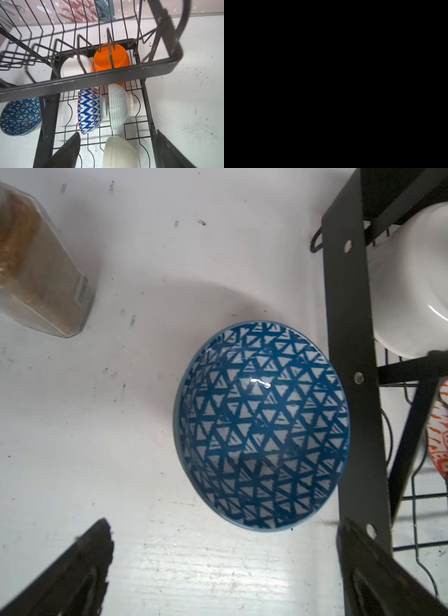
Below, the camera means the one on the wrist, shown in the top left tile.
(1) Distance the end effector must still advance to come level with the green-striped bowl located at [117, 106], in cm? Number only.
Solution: 9.5
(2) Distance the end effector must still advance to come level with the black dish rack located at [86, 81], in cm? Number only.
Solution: 0.8
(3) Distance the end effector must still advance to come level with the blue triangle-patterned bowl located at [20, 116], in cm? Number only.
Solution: 16.2
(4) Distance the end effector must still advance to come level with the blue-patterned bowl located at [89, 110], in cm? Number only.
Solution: 9.4
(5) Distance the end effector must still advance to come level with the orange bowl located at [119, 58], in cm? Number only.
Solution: 18.9
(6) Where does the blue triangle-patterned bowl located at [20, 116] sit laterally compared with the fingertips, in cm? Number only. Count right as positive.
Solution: -30.6
